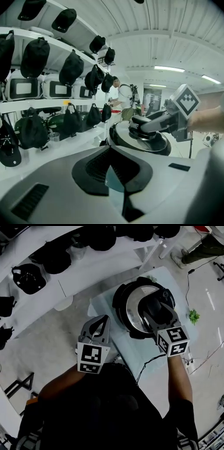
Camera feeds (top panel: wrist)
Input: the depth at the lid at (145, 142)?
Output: 17.9 cm.
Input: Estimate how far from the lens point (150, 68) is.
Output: 265.6 cm.
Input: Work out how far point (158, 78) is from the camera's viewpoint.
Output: 356.5 cm.
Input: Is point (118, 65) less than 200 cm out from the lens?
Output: No.
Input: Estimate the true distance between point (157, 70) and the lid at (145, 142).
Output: 371.0 cm.
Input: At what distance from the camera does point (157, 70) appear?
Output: 250.0 cm.
